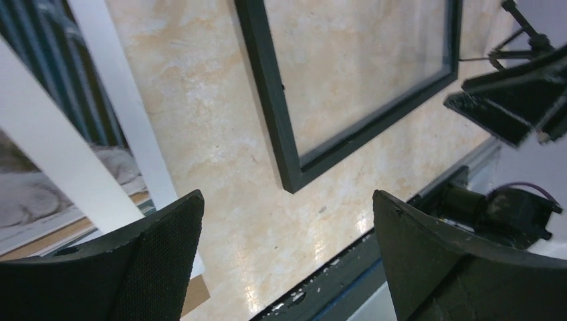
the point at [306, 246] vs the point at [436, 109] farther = The point at [436, 109].
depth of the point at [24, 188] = 15 centimeters.
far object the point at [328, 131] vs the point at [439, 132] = The point at [439, 132].
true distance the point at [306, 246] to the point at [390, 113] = 19 centimeters.
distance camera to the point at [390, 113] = 35 centimeters.
